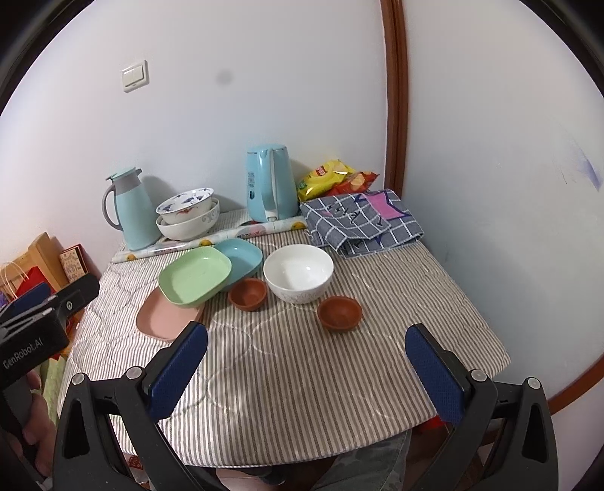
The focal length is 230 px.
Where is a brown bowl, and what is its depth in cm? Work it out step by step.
Position in the image: (338, 314)
Edges: (317, 313), (362, 313)
Size in pixels = 362 − 317 = 45 px
Actual size ≈ 7.2 cm
Distance from the camera = focal length × actual size / size in pixels = 230 × 7.2 / 45 = 36.8 cm
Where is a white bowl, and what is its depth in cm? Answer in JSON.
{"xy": [298, 271], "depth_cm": 45.0}
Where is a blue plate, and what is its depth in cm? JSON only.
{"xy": [244, 254], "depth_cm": 51.6}
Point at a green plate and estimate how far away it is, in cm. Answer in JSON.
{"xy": [198, 275], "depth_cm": 43.6}
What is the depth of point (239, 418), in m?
0.25
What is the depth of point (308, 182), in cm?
66.0
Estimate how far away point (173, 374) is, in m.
0.07
